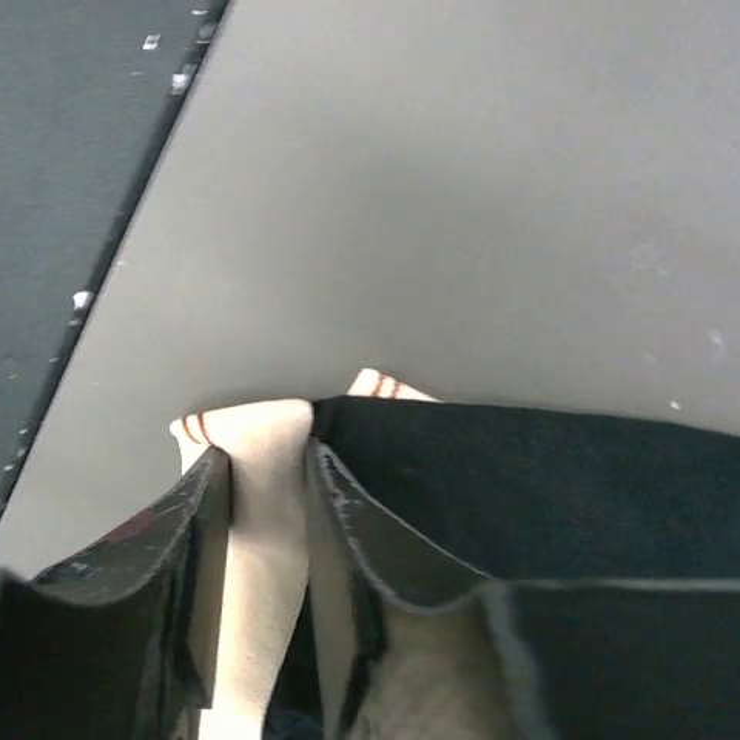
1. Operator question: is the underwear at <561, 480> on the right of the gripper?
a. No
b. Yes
b
